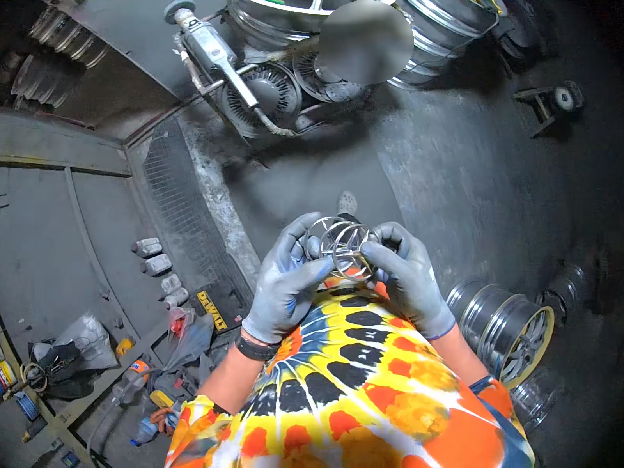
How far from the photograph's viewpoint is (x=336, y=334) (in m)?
0.282

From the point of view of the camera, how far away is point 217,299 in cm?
118.7

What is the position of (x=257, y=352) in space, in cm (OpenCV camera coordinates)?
(-7.1, 16.0, 28.9)

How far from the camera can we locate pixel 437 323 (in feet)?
0.887

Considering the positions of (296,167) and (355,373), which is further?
(296,167)

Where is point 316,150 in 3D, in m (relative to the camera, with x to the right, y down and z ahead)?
(0.026, -0.426, 1.167)

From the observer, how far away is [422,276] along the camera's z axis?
26.4 centimetres

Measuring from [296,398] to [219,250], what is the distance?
1.124 meters

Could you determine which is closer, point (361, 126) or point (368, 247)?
point (368, 247)

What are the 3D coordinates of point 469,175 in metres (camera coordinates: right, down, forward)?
(0.947, -0.346, 1.174)

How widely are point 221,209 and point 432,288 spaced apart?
113.7 centimetres

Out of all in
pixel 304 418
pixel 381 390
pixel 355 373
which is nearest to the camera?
pixel 304 418

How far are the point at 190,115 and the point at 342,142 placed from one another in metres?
0.866

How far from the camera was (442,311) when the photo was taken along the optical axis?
268mm

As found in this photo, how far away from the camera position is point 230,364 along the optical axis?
0.289m

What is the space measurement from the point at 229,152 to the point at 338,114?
1.988ft

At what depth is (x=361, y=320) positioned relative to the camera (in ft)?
0.986

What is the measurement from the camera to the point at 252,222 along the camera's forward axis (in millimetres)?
1191

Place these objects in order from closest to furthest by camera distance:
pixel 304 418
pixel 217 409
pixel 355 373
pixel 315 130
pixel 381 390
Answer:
pixel 304 418, pixel 381 390, pixel 355 373, pixel 217 409, pixel 315 130

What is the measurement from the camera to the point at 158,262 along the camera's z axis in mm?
1044

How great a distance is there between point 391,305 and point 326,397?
0.647 ft

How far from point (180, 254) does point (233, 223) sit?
36.5 centimetres

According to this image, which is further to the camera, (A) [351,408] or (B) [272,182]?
(B) [272,182]
